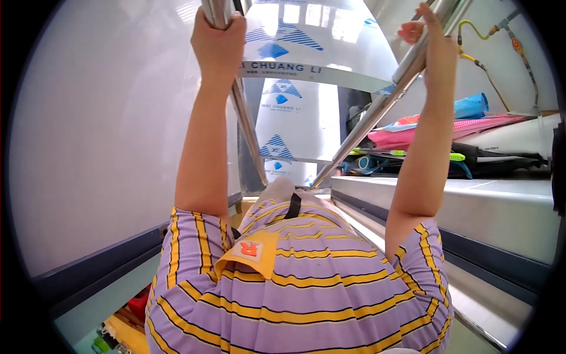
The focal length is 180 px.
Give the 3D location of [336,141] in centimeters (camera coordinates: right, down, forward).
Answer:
(18.3, -10.6, 68.2)

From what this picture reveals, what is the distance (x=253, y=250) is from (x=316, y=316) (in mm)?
125

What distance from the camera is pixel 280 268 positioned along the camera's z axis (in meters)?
0.22

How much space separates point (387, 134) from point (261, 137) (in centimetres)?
66.4

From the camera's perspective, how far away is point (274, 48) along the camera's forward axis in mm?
255

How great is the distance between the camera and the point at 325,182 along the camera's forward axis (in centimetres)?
144.9

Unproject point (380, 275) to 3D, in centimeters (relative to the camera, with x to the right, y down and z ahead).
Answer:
(12.9, 14.9, 20.1)

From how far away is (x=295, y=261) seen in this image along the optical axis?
235 mm

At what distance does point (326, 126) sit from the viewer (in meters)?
0.69

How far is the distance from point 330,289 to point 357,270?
0.05 meters

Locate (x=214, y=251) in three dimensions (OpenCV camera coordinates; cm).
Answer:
(-11.0, 12.1, 23.4)

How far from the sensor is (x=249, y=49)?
0.825ft

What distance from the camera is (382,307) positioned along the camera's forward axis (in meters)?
0.15

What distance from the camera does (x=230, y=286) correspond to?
17.7 cm

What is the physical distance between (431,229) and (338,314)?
0.20m

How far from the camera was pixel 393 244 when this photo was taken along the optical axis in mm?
257
